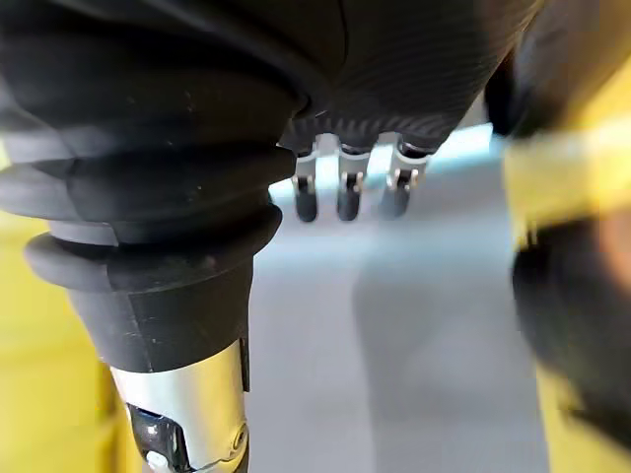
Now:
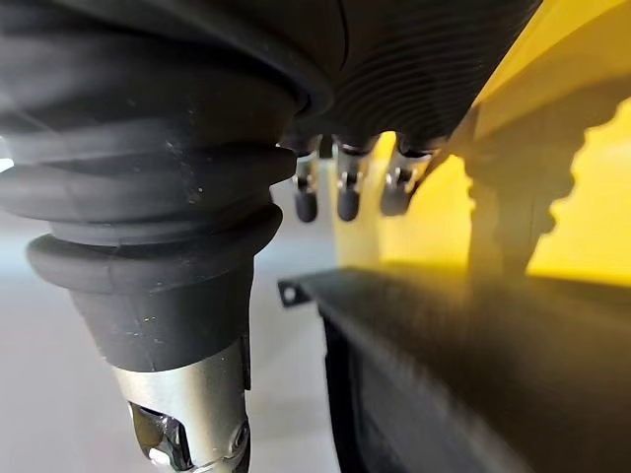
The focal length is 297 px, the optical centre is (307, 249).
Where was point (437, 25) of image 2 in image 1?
on the gripper
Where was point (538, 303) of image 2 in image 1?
out of view
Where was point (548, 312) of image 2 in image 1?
out of view
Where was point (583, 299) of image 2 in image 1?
out of view
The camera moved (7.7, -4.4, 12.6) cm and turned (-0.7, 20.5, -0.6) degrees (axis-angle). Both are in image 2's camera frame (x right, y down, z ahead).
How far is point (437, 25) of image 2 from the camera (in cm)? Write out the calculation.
Match in image 1: it moves with the camera, so can't triangulate
Depth by eye ≈ 6.1 cm
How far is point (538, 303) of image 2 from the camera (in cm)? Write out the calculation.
Match in image 1: out of view, so can't triangulate
Depth by eye ≈ 13.0 cm
